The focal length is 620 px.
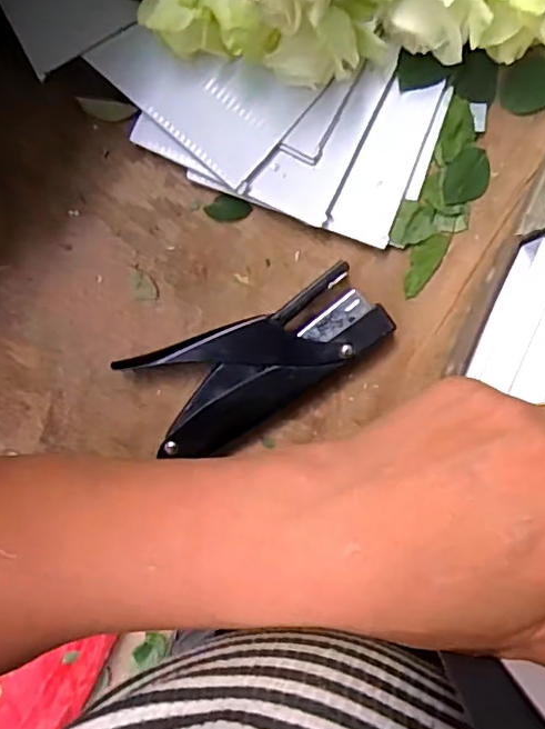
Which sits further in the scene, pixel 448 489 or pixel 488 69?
pixel 488 69

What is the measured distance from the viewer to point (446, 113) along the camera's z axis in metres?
0.348

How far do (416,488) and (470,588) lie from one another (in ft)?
0.097

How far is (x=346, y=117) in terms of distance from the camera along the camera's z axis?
0.342 m

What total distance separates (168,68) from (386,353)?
20.2cm

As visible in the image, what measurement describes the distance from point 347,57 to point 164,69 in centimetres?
10.3

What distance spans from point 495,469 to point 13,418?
0.950ft

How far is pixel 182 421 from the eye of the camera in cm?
34.8

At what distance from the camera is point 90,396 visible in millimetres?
368

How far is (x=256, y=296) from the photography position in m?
0.362

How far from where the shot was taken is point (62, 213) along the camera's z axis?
36.1cm

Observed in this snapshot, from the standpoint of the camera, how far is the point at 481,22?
303mm

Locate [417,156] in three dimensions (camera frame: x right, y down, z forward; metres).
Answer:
(0.082, -0.118, 0.351)

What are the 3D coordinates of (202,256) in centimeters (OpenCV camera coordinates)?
(-4.1, -6.3, 36.1)

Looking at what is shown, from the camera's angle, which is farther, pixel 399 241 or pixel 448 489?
pixel 399 241

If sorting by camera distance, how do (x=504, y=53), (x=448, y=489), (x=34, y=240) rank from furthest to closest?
(x=34, y=240)
(x=504, y=53)
(x=448, y=489)

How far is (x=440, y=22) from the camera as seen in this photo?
1.014 ft

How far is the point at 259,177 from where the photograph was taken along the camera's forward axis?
1.129ft

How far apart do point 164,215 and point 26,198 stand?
83mm

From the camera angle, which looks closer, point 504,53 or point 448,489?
point 448,489

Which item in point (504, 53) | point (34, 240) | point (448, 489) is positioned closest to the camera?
point (448, 489)

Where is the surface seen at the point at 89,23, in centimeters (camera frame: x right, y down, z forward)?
(-10.2, -18.9, 34.0)

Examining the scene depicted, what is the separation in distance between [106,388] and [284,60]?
20.6 centimetres
